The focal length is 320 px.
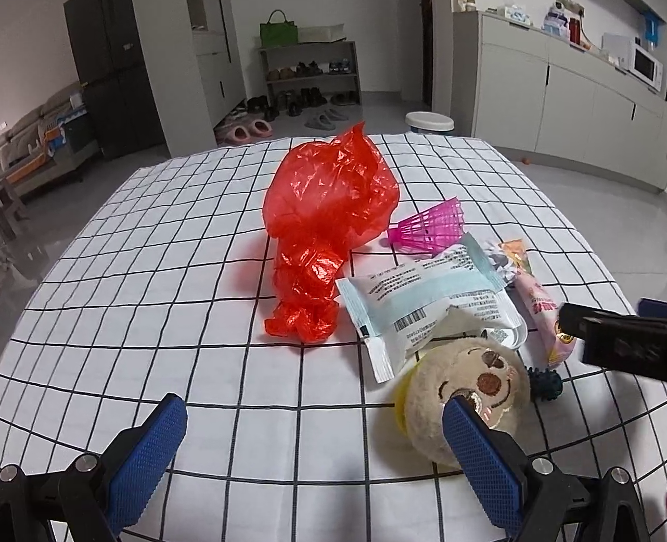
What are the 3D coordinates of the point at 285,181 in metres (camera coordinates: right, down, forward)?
(-0.029, -0.057, 0.195)

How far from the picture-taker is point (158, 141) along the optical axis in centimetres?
226.5

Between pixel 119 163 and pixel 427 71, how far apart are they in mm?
2787

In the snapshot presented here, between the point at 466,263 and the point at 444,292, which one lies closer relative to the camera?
the point at 444,292

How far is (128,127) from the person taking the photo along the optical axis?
2.133m

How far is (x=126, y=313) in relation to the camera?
0.244 meters

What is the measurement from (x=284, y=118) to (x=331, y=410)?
2.493 m

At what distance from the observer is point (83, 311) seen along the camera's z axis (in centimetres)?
24.9

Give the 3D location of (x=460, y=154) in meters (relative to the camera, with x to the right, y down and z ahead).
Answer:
(0.203, -0.189, 0.461)

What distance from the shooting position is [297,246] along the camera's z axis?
0.209 m

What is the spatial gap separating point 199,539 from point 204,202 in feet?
1.199

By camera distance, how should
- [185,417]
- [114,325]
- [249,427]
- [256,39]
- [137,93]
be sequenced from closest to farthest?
1. [185,417]
2. [249,427]
3. [114,325]
4. [137,93]
5. [256,39]

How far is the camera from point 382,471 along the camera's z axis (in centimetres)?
14.6

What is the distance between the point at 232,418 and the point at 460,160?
1.497ft

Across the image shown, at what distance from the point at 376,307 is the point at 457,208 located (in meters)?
0.132

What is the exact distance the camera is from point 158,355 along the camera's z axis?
0.688 feet

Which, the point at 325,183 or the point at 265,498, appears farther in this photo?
the point at 325,183

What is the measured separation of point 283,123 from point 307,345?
2.300m

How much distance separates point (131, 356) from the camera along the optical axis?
20.9cm

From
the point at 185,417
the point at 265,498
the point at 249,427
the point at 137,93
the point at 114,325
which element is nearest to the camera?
the point at 185,417

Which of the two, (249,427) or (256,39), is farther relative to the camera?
(256,39)

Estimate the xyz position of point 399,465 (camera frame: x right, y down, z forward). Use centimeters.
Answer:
(3.8, 10.4, 14.8)

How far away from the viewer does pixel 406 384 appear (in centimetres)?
16.4
